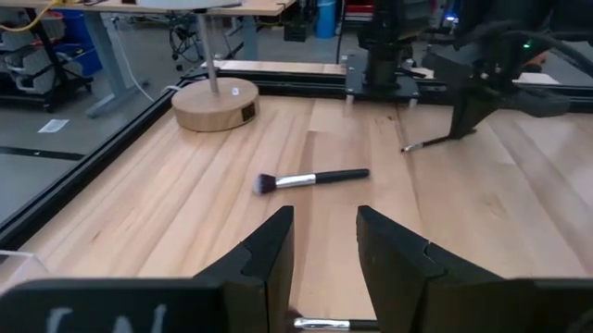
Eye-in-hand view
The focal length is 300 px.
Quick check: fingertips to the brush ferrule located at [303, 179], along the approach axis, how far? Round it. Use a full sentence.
The remaining forward travel before the fingers are even with the brush ferrule located at [303, 179] is 23 centimeters.
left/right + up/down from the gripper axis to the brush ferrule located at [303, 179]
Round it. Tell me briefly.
Go 1 centimeter left and 8 centimeters down.
